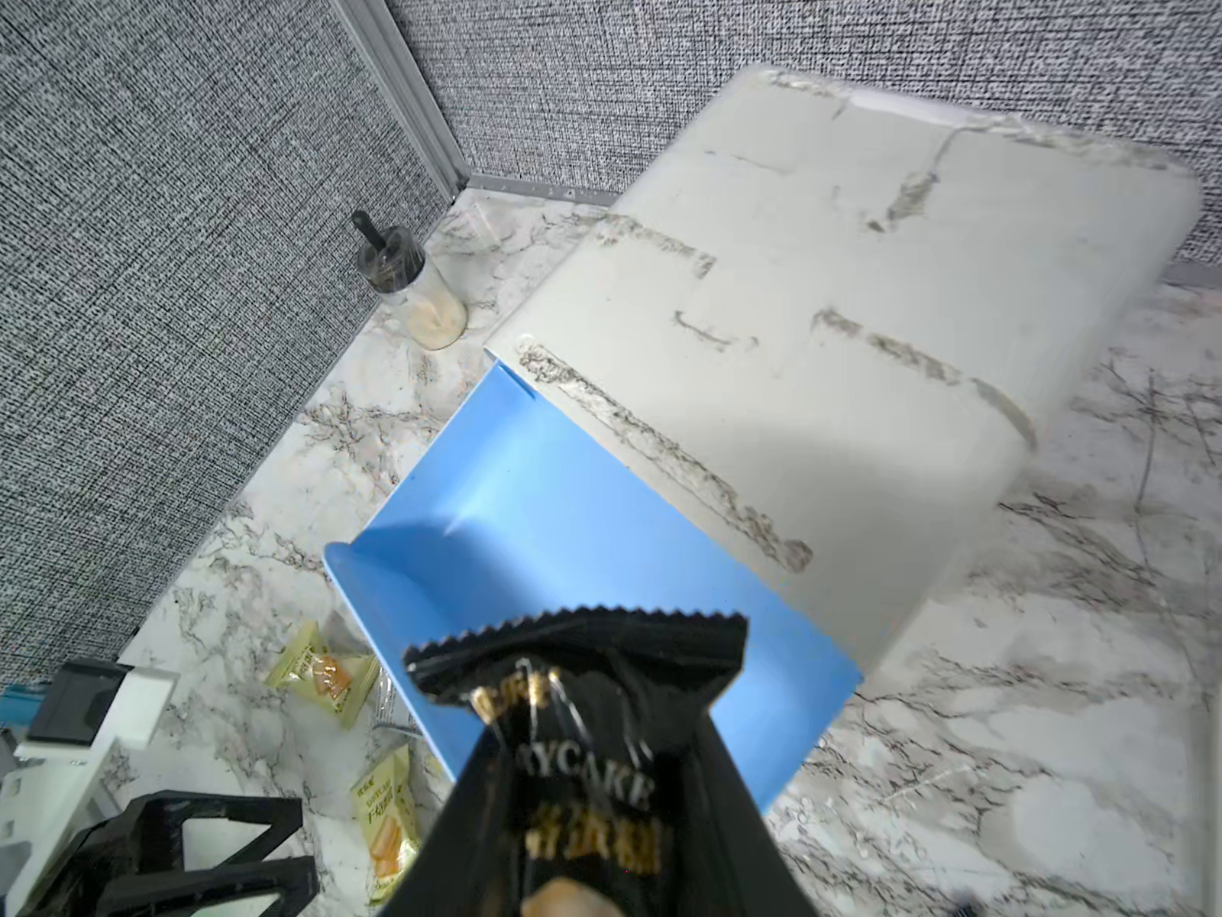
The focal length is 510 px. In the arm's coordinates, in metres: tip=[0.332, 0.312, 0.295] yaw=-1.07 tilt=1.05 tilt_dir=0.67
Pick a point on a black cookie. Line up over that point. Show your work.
Black cookie: at (576, 674)
Going straight down, the gripper lands at: (595, 737)
Gap right in the image ≈ 0.004 m
Gap up in the image ≈ 0.006 m
Image right, in the arm's axes = (cos(yaw), sin(yaw)) = (cos(-1.07), sin(-1.07)) = (0.480, -0.877)
Image up, in the arm's axes = (-sin(yaw), cos(yaw)) = (0.877, 0.480)
Move = gap right × image right + gap up × image up = 0.004 × (0.480, -0.877) + 0.006 × (0.877, 0.480) = (0.007, -0.001) m
Goal = tip + move = (0.332, 0.312) + (0.007, -0.001) = (0.339, 0.311) m
Length of the move = √(0.007² + (-0.001)²) = 0.007 m
Lined up already (within 0.02 m)? 0.007 < 0.02, so yes
